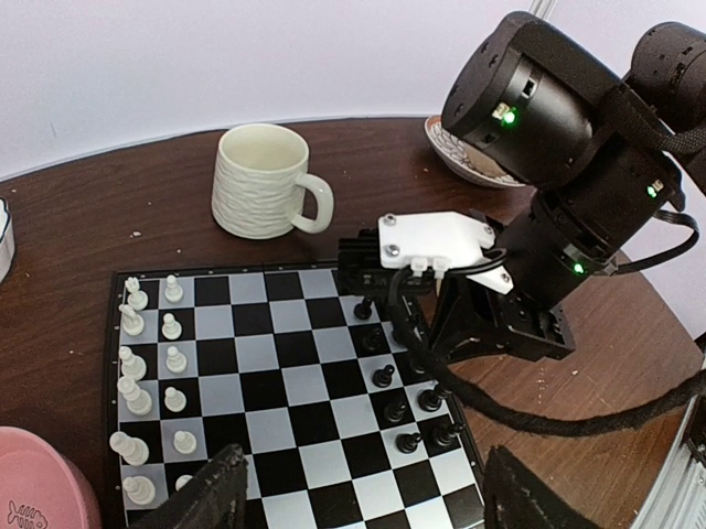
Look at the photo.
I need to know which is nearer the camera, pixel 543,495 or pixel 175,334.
Pixel 543,495
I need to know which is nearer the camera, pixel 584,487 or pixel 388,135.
Pixel 584,487
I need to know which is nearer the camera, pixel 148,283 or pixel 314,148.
Pixel 148,283
